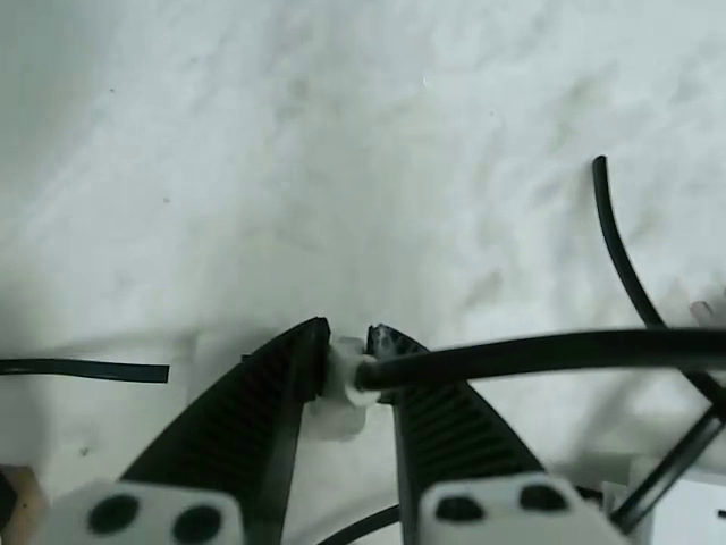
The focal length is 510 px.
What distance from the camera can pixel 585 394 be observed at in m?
0.14

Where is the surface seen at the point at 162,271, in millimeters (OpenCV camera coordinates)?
(-66, 0, 161)

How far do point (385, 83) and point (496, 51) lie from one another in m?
0.04

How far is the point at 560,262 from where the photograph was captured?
0.481ft

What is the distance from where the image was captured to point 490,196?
15.2 cm

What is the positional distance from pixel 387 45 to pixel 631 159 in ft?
0.27

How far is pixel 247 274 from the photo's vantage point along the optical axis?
157 mm

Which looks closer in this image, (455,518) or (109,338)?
(455,518)

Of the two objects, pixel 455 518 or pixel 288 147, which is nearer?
pixel 455 518

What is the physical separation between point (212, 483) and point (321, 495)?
71 millimetres

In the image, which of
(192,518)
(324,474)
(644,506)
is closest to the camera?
(192,518)

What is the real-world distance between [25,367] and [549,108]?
178 millimetres

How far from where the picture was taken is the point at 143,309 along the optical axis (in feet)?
0.52

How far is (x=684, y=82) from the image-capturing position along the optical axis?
15.1 cm

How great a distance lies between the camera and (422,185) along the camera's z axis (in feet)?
0.51

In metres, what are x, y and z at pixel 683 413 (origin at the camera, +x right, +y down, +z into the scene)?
(0.082, 0.037, 0.136)

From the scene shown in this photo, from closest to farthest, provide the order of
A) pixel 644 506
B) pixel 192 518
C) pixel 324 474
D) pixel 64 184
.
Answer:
pixel 192 518 < pixel 644 506 < pixel 324 474 < pixel 64 184

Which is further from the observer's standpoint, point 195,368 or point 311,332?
point 195,368

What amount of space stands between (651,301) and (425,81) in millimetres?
93

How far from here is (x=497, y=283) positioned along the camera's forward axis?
0.15m

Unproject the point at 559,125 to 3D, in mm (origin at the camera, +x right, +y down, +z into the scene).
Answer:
(56, -44, 153)

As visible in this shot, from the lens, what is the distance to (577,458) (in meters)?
0.14

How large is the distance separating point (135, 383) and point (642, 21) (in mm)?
189
